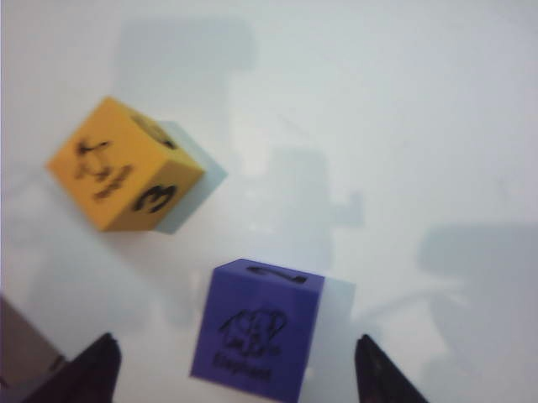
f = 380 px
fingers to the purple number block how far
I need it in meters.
roughly 0.080 metres
